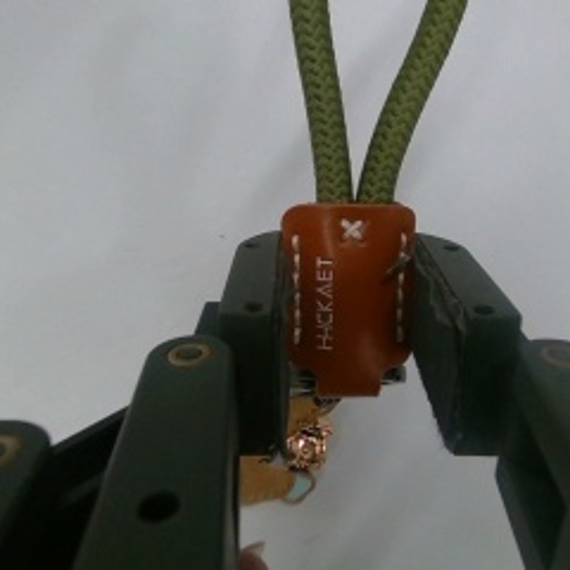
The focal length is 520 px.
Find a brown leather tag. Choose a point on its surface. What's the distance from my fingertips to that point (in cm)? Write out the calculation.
Where the fingertips would meet: at (338, 262), depth ≈ 10.8 cm
Brown leather tag: at (345, 241), depth ≈ 9.3 cm
Ahead = object depth - fingertip depth = 9.3 - 10.8 = -1.5 cm
Right of the fingertips ≈ 0.1 cm
Down from the fingertips ≈ -0.3 cm
Straight-line distance = √(ahead² + right² + down²) = √((-1.5)² + 0.1² + (-0.3)²) = 1.5 cm
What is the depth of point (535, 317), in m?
0.169
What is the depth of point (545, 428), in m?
0.065
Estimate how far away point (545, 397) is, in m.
0.067
